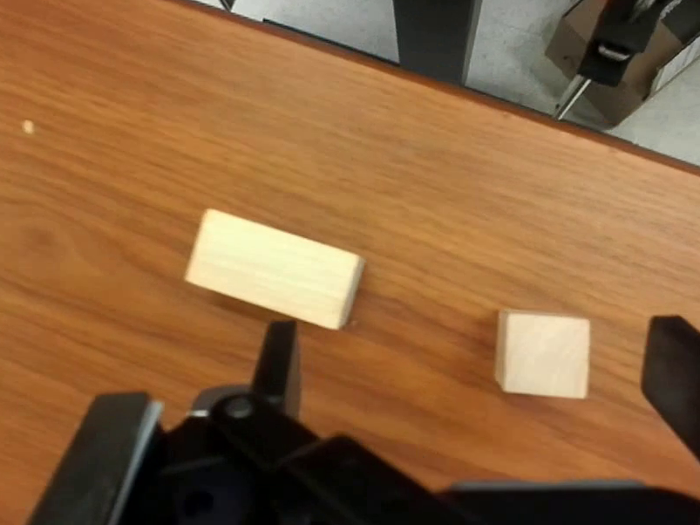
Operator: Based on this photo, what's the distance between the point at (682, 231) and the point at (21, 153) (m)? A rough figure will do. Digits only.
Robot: 0.28
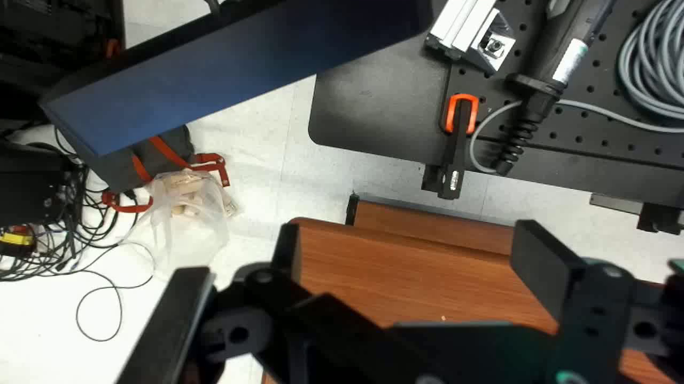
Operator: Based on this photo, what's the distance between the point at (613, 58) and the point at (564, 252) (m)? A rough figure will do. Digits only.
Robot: 0.37
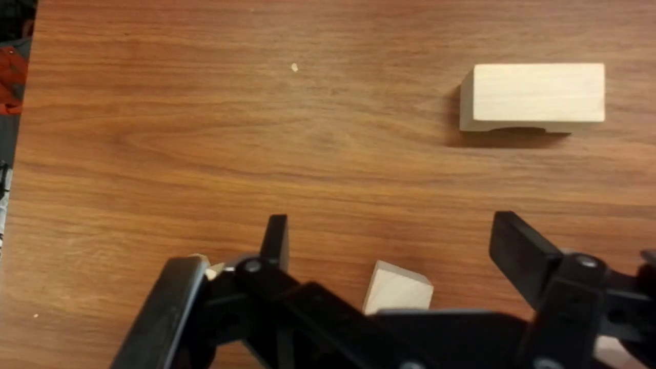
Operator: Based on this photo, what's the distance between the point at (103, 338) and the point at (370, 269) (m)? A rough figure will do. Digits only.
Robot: 0.18
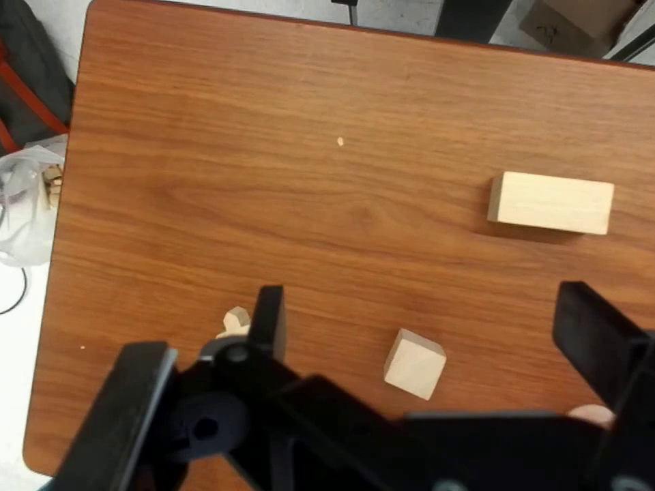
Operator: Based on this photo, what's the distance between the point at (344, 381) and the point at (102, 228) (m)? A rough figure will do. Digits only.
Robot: 0.20
